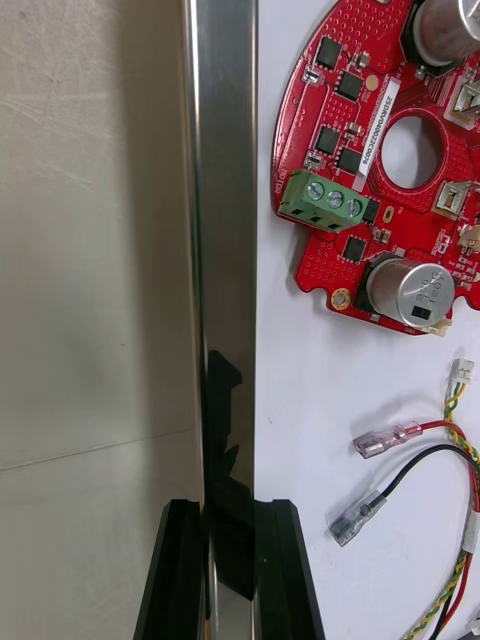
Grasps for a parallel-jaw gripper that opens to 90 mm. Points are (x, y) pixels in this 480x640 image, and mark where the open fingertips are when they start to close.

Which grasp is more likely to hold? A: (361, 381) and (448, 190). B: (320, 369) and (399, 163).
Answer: A

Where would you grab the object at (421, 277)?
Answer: [[375, 347], [423, 223]]

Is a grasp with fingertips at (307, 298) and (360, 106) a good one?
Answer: Yes

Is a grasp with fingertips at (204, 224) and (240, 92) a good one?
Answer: No

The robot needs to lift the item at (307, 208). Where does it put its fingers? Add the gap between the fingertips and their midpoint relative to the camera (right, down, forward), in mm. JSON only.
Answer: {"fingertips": [[297, 260], [342, 144]], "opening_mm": 34, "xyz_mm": [25, -33, 112]}

